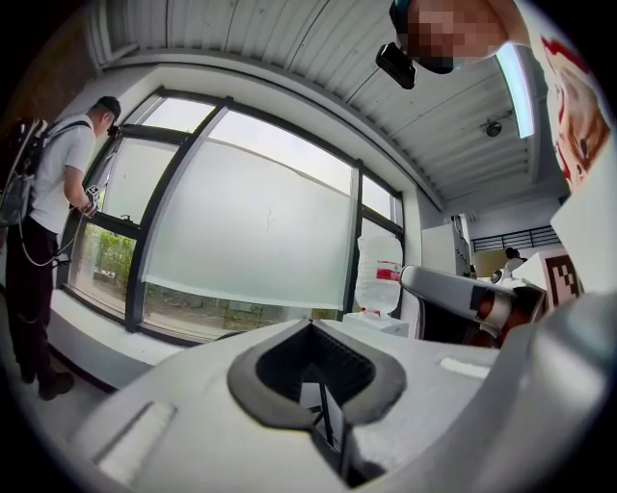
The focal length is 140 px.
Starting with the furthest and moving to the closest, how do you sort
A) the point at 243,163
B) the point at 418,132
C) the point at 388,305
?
the point at 418,132 > the point at 243,163 > the point at 388,305

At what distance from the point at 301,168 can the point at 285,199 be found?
411 millimetres

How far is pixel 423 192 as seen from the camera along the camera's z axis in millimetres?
1918

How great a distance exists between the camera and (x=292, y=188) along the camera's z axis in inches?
49.01

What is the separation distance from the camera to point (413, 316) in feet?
4.64

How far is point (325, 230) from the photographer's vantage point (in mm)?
1342

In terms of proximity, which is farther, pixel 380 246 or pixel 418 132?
pixel 418 132

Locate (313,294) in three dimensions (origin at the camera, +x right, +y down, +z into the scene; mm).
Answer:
(30, 398, 1216)

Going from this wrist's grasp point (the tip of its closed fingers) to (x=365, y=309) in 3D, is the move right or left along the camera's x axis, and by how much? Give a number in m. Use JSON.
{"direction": "right", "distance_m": 0.284}

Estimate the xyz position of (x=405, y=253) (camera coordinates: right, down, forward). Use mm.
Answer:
(1272, 78, 1749)

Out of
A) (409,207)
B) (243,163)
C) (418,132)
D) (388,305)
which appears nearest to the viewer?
(388,305)

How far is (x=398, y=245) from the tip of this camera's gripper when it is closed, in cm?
81.0

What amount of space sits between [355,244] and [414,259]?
0.93 meters

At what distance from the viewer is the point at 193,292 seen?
0.81 meters

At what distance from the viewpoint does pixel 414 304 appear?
4.760 feet

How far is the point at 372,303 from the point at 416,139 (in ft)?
6.74

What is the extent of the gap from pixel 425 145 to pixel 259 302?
8.504 feet

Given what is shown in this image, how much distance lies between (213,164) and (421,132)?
2257 mm

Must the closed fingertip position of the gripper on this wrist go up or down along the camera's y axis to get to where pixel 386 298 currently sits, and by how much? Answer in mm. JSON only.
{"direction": "down", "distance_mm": 204}

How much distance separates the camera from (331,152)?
4.900 feet

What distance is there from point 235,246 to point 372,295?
37.00 inches

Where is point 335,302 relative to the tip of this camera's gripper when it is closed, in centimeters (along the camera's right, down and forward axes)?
(22.3, 46.2, 119.3)

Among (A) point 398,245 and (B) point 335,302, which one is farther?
(B) point 335,302

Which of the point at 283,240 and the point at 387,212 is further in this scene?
the point at 387,212

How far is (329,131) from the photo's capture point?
1316mm

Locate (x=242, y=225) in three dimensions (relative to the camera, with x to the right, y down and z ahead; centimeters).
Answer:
(-50.5, -16.5, 102.1)

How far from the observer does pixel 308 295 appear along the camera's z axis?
119.3 centimetres
